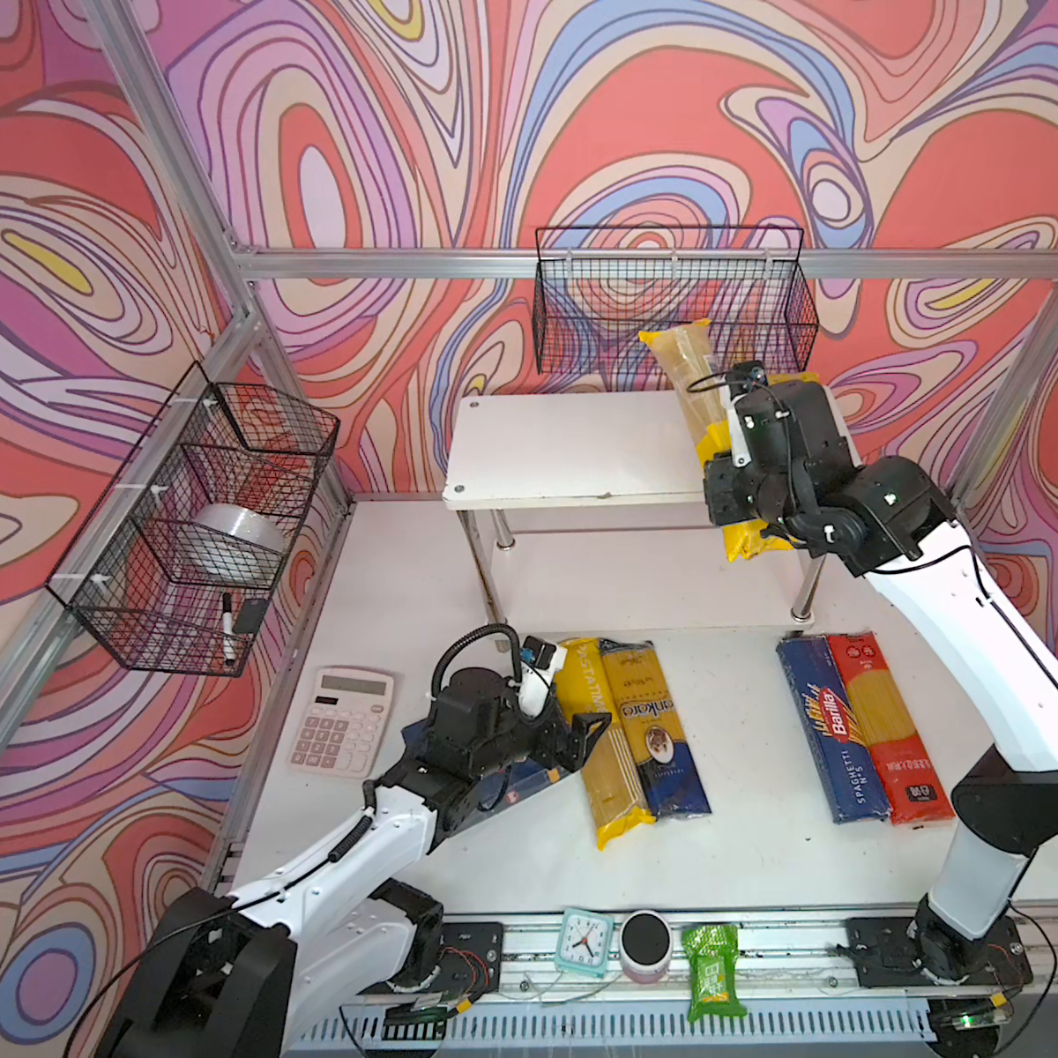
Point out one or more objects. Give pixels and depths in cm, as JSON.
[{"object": "green snack packet", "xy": [714, 950], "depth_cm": 74.3}, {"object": "blue Ankara spaghetti bag", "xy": [670, 786], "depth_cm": 86.1}, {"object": "white pink calculator", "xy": [341, 733], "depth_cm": 90.4}, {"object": "silver tape roll", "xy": [227, 519], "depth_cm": 75.2}, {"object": "teal alarm clock", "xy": [584, 936], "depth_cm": 74.3}]
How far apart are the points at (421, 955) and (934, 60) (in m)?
1.16
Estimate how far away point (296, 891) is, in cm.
46.6
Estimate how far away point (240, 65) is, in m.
0.75
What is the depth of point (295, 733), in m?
0.92
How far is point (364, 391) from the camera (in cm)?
110.0
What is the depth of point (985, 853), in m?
0.55
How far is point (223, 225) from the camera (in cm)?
86.9
